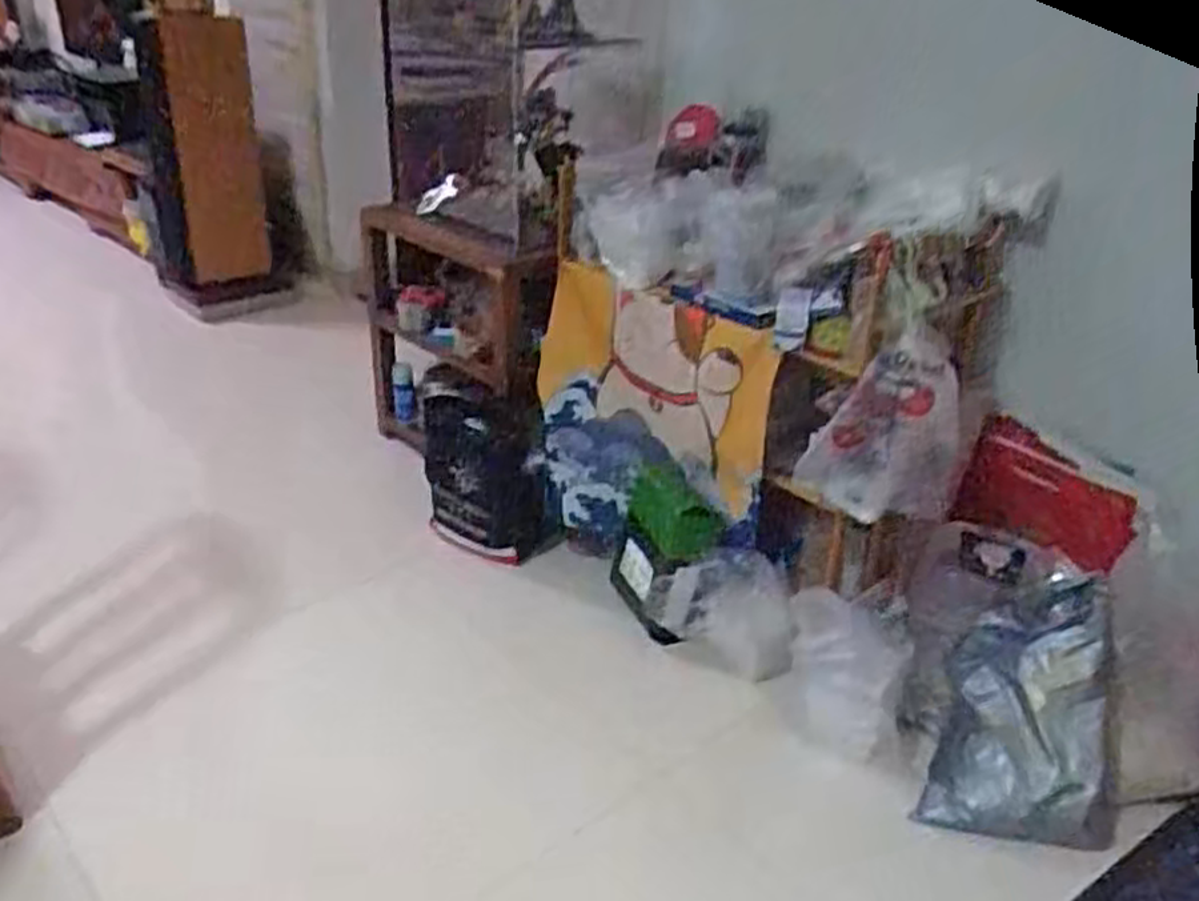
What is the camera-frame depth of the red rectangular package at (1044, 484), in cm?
161.3
